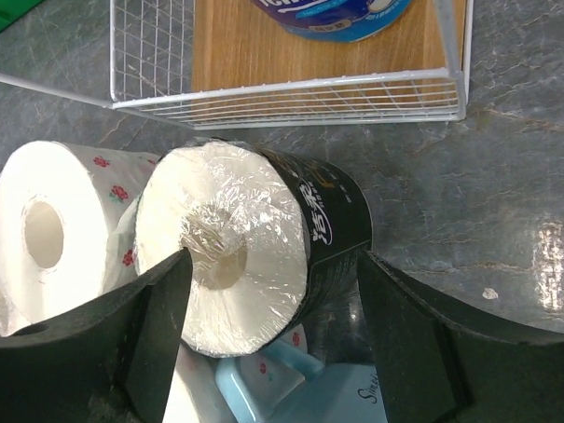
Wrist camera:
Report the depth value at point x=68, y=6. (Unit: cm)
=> 36.9
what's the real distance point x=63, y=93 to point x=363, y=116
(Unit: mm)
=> 176
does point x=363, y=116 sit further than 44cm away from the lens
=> No
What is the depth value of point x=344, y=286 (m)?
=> 0.203
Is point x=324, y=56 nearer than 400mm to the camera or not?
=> Yes
